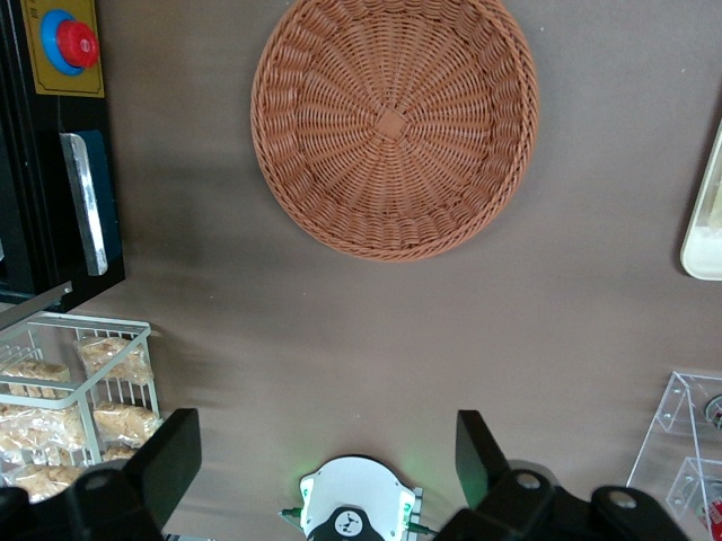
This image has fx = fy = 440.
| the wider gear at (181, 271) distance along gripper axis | not in this picture |
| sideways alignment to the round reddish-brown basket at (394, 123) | right 4.8 cm |
